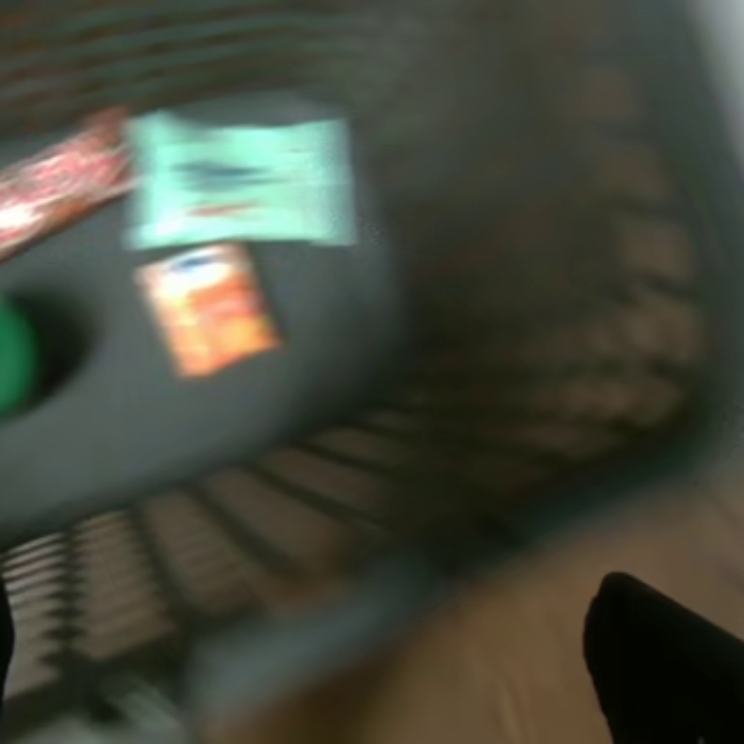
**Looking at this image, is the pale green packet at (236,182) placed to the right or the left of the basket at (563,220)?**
left

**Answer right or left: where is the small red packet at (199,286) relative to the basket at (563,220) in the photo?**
left

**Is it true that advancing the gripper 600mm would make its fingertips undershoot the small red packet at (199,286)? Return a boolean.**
false

